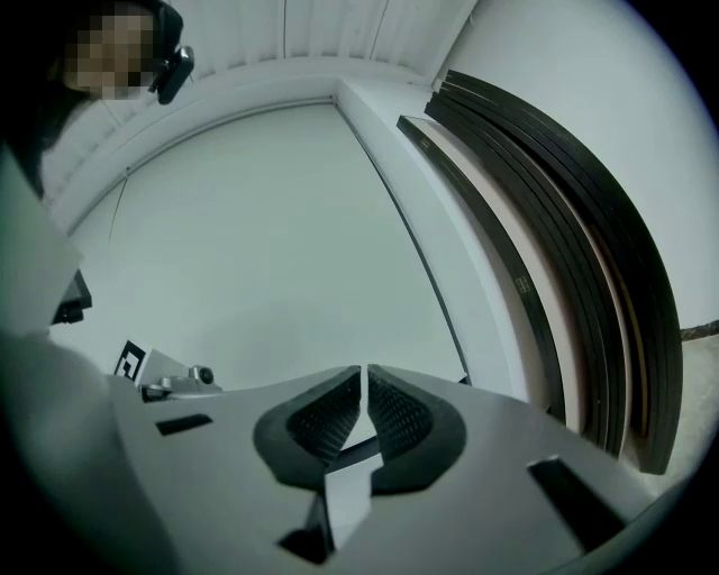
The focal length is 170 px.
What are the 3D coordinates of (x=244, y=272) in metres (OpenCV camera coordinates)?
(-0.252, -0.027, 0.325)

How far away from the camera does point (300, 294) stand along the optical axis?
333 mm

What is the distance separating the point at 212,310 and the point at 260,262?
0.492ft

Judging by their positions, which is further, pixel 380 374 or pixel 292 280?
pixel 292 280

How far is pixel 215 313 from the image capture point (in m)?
0.295

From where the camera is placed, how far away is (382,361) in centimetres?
32.3

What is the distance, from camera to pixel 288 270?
1.113 ft

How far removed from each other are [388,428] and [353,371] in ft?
0.134

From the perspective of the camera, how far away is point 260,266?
333mm

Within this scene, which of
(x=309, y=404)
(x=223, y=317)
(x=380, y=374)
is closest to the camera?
(x=309, y=404)

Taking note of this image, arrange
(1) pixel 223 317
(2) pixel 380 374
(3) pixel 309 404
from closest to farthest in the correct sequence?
(3) pixel 309 404, (2) pixel 380 374, (1) pixel 223 317

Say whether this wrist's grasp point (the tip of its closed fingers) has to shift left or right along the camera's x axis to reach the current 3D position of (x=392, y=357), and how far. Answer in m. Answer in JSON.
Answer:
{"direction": "right", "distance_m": 0.072}

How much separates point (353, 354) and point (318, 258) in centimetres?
21.0

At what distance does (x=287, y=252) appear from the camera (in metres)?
0.348

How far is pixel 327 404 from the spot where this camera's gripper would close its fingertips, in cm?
3.6

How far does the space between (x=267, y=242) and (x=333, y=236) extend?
0.148 metres

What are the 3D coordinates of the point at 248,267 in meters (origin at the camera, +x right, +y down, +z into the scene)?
(-0.243, -0.037, 0.329)

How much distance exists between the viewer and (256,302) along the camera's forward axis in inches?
12.45

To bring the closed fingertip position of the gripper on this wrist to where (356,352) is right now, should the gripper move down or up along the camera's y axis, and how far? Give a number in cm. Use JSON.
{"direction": "down", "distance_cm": 8.1}

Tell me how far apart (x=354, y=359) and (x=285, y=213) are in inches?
14.19

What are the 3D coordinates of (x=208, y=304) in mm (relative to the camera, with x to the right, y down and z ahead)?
(-332, 44, 295)

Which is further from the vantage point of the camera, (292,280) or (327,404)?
(292,280)

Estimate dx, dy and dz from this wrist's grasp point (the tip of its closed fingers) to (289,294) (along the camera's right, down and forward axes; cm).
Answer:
(-13.8, -3.2, 22.3)

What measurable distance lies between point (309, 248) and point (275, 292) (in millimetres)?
117

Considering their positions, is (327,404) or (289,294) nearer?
(327,404)

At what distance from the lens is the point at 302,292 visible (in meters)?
0.334

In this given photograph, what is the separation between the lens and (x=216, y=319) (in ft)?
0.964
